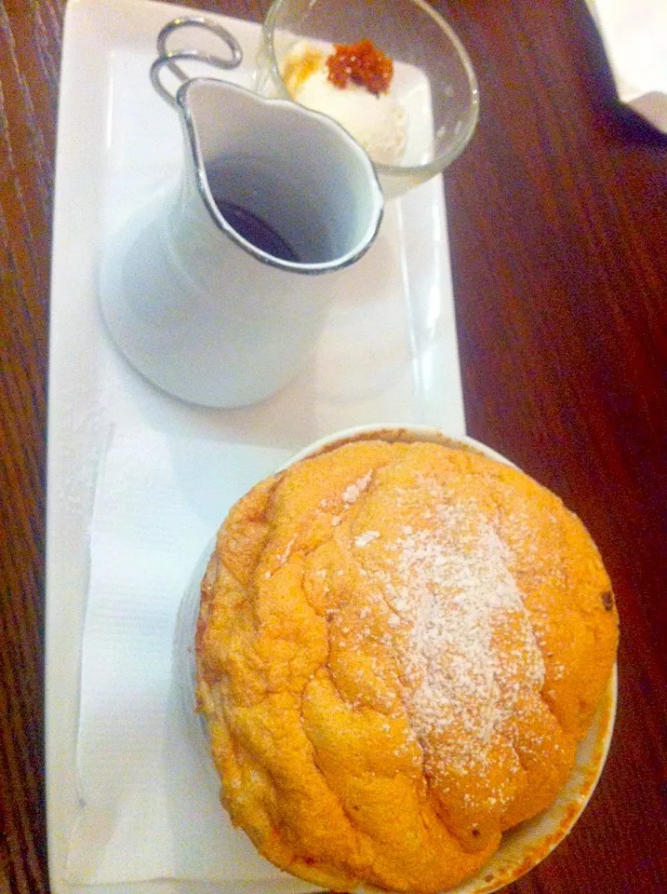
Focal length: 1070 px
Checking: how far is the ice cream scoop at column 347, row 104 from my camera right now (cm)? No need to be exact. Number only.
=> 31
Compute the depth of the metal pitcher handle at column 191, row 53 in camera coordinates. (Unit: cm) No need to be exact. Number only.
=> 26
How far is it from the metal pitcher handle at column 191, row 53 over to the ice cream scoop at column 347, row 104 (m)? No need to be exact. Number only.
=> 0.06
